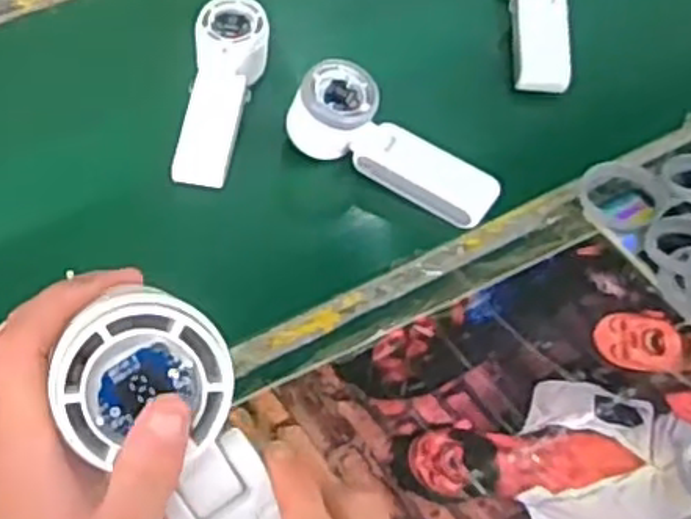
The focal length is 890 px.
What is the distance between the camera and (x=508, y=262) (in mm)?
657

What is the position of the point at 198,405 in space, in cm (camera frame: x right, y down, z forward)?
(-4.7, 4.6, 27.3)

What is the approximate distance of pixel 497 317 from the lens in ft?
2.05

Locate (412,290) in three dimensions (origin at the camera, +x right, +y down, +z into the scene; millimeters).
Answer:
(43, 23, 634)

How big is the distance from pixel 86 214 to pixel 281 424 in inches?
11.15

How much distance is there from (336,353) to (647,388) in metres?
0.20

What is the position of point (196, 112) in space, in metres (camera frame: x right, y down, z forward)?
(-0.119, -0.115, 0.701)

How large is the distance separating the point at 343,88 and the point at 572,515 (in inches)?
13.51

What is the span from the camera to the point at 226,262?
28.49 inches

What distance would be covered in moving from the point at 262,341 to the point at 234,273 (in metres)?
0.14

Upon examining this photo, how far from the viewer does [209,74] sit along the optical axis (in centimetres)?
71.7

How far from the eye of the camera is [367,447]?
0.55m

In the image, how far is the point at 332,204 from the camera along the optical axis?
2.366ft

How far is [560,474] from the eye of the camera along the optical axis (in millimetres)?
565

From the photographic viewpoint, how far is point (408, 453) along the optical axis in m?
0.55

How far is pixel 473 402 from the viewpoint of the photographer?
586mm
